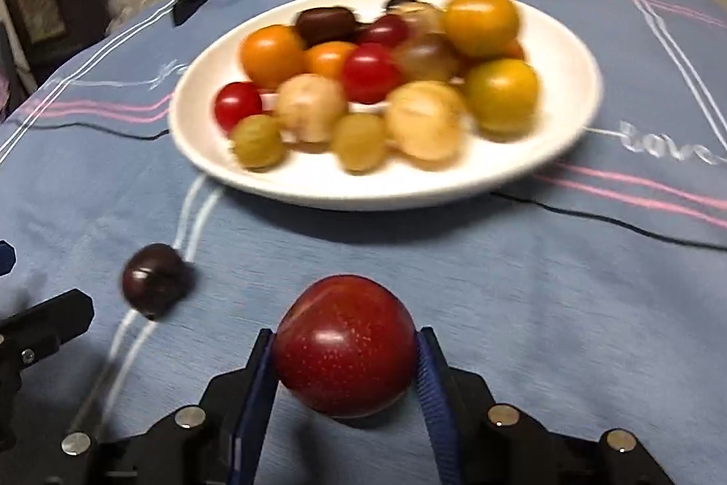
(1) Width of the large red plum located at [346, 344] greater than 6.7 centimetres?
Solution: No
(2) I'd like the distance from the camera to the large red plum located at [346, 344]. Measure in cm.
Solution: Approximately 9.8 centimetres
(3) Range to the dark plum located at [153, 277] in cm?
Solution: Approximately 15.3 centimetres
